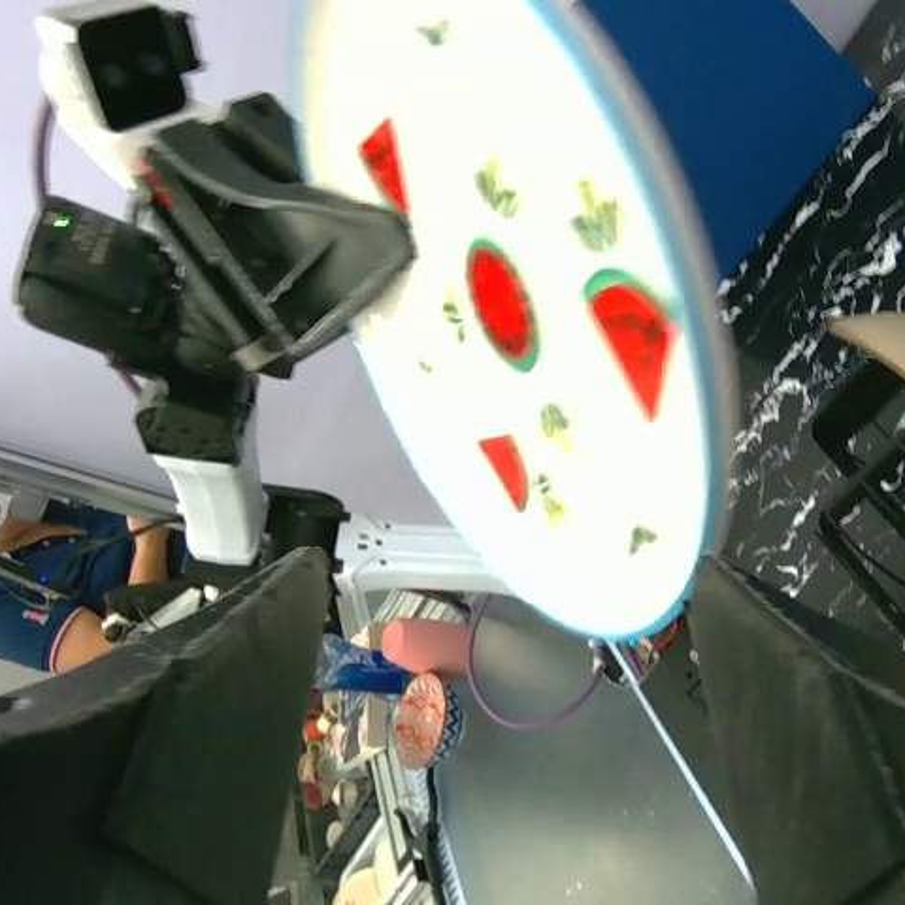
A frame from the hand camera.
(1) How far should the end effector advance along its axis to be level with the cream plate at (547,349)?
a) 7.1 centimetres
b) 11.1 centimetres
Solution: a
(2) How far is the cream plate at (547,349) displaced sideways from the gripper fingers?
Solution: right: 1.2 centimetres
